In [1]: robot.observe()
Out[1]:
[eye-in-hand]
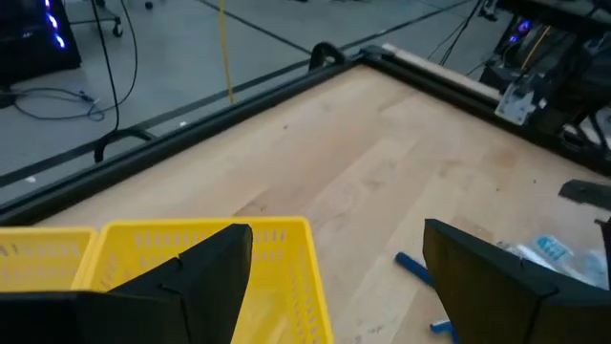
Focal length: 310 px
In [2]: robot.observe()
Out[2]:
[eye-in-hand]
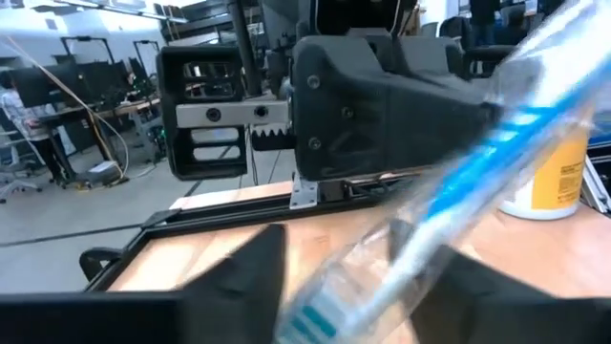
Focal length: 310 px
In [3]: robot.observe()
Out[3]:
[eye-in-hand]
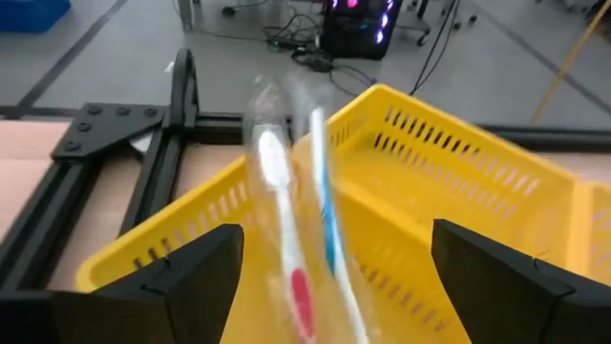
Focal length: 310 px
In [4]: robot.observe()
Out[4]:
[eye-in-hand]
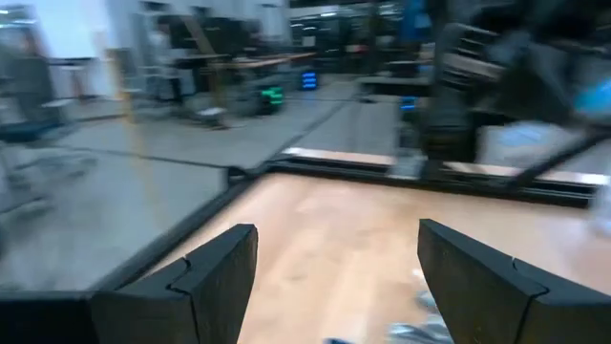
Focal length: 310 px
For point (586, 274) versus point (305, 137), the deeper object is point (305, 137).
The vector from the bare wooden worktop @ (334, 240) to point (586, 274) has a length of 33 cm.
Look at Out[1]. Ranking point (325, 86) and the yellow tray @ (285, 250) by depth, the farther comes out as point (325, 86).
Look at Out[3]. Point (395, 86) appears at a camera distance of 211 cm.
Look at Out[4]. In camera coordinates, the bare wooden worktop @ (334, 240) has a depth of 48 cm.
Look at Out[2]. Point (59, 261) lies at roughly 230 cm from the camera.
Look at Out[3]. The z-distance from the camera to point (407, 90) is 208 cm.
